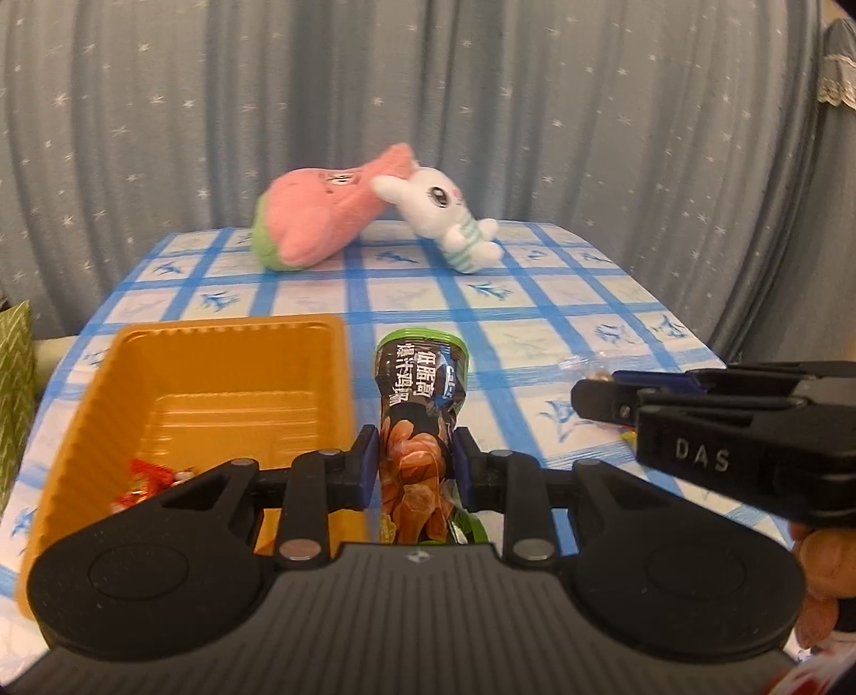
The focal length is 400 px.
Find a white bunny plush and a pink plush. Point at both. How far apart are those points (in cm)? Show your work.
White bunny plush: pixel (455, 214), depth: about 50.5 cm
Pink plush: pixel (321, 214), depth: about 47.1 cm
Difference across the image: about 16.9 cm
Depth difference = 50.5 - 47.1 = 3.4 cm
Distance = sqrt(difference across the image^2 + depth difference^2) = sqrt(16.9^2 + 3.4^2) = 17.2 cm
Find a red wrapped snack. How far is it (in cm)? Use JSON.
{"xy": [150, 479], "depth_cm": 21.5}
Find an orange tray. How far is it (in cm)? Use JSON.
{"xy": [81, 428], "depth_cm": 20.4}
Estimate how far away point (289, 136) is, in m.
0.67
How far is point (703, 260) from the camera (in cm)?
96.2
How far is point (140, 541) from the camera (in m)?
0.05
